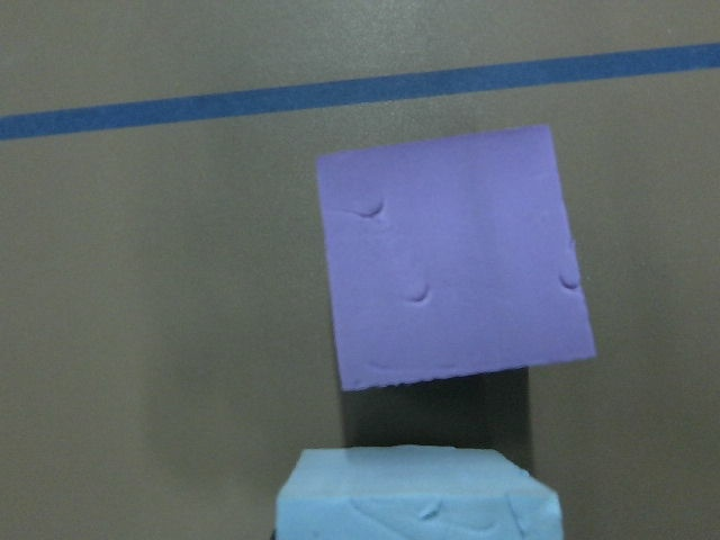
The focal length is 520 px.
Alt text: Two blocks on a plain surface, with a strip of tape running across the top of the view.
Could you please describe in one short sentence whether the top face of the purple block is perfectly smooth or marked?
The top face of the purple block is marked with a few small dents.
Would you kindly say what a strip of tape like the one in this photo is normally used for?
Marking or masking surfaces
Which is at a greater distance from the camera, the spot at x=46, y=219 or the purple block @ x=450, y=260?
The spot at x=46, y=219.
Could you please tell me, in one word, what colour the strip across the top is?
Blue
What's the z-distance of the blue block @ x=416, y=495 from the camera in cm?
11.9 cm.
